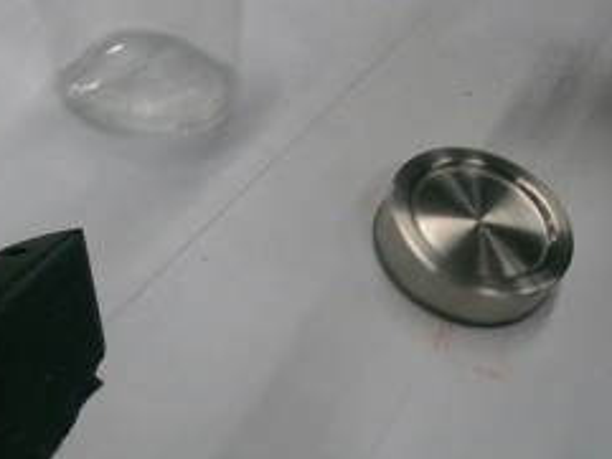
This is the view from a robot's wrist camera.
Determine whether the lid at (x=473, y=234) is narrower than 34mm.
No.
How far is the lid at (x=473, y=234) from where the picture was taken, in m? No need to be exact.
Maybe 0.20m.
